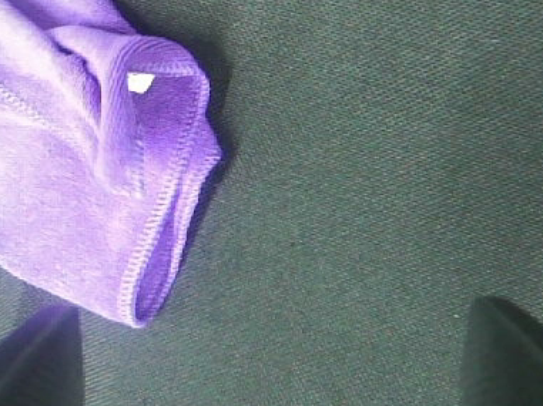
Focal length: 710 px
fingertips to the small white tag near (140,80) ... 0.172 m
